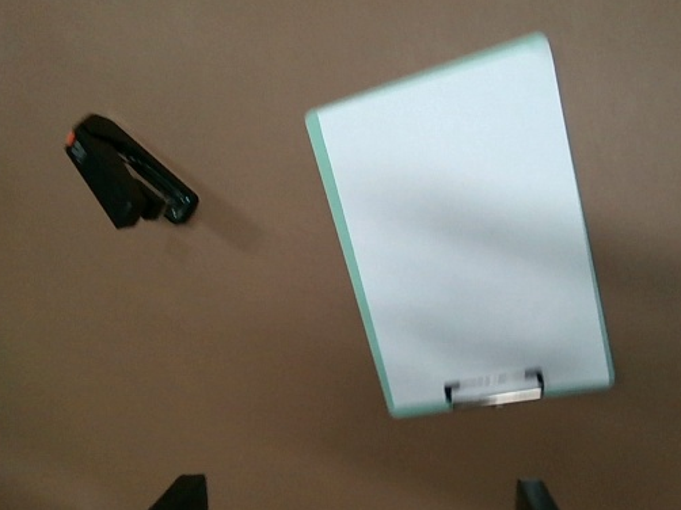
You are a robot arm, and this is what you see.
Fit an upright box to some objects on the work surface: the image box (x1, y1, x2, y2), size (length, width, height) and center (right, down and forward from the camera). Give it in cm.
- black stapler: [65, 114, 198, 229]; [12.7, 3.8, 8.8]; [-20.9, -7.9, 53.9] cm

